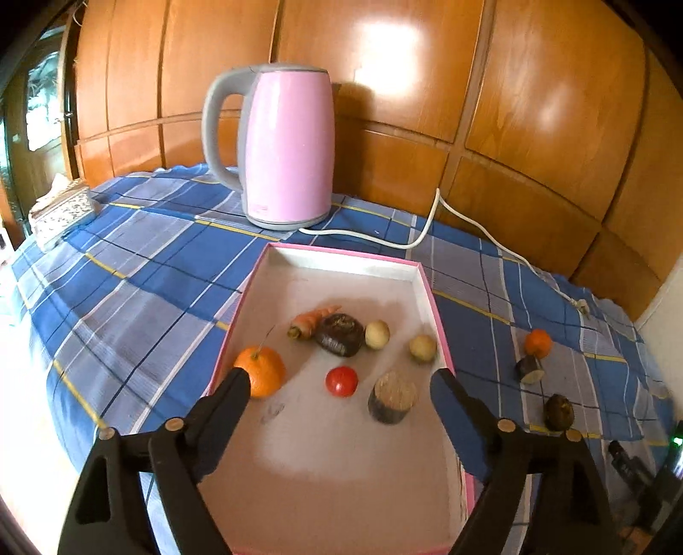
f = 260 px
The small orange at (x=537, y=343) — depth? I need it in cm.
24.6 centimetres
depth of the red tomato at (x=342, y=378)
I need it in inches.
7.4 inches
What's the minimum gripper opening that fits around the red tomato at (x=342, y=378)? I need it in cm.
2.4 centimetres
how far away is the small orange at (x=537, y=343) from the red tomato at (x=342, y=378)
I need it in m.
0.243 metres
